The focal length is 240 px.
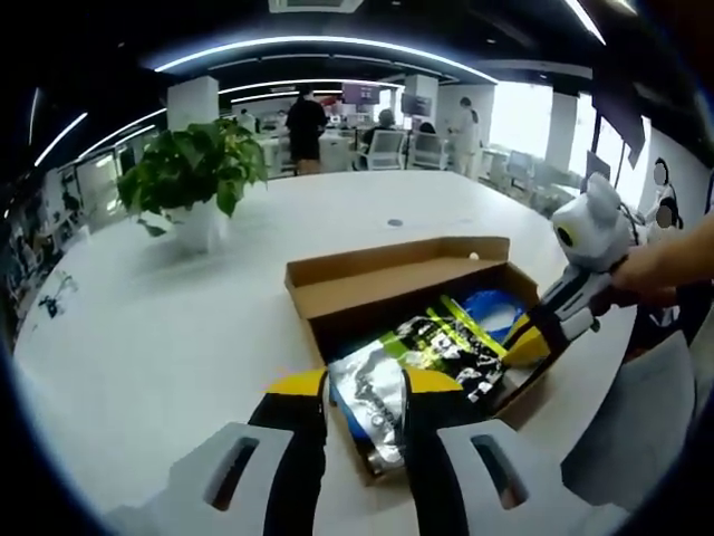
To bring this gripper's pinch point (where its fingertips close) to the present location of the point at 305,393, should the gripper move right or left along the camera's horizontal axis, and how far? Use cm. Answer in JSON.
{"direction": "left", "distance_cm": 2.1}

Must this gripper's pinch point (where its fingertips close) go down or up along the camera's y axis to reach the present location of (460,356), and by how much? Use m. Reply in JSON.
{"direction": "down", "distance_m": 0.041}

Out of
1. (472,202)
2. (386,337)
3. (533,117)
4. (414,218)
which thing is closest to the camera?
(386,337)

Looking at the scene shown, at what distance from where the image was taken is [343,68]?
177.18 inches

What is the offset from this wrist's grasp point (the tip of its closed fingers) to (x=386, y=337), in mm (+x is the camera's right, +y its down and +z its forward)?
(24, 25, 118)

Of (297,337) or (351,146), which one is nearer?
(297,337)

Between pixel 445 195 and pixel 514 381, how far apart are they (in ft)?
2.523

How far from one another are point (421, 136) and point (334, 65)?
12.346 feet

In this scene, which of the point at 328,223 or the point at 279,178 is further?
the point at 279,178

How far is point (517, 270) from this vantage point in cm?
28.9

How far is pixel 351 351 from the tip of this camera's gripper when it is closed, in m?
0.116

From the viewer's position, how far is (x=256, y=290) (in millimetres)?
368

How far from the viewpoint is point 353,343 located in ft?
0.789

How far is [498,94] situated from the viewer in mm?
3822

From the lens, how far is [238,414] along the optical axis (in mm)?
197

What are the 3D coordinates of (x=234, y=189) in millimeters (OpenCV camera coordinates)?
(-261, -153, 400)

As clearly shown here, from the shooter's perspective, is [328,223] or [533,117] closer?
[328,223]

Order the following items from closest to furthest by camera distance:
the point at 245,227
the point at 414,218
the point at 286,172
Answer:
the point at 245,227
the point at 414,218
the point at 286,172

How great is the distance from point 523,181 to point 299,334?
4.933 meters

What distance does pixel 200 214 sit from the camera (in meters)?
0.399

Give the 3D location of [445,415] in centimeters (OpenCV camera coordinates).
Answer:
(2.6, 4.8, 6.2)

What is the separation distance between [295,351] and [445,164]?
12.279 ft

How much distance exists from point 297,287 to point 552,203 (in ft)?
8.792

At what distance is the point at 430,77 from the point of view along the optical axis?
469.7 centimetres

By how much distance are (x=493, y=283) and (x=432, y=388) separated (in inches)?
10.98

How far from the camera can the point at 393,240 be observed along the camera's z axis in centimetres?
52.1

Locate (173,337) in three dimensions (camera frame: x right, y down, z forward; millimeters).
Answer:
(-300, 111, 264)
